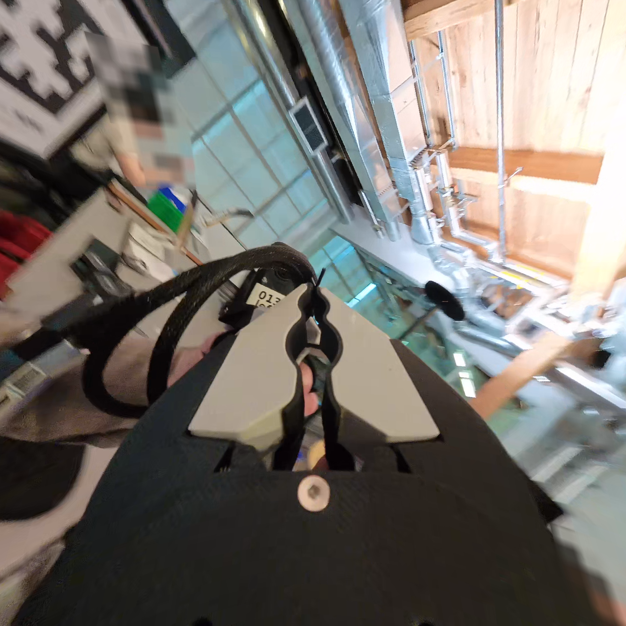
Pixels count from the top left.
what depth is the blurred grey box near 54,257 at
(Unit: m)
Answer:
It's about 0.701 m away.
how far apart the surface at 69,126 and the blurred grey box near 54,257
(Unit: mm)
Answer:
Close to 406 mm.
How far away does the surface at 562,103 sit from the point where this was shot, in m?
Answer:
Roughly 1.937 m from the viewpoint.
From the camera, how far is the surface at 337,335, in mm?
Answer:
Somewhere near 97 mm.
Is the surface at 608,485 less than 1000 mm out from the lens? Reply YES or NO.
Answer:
NO
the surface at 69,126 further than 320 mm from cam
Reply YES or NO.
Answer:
YES
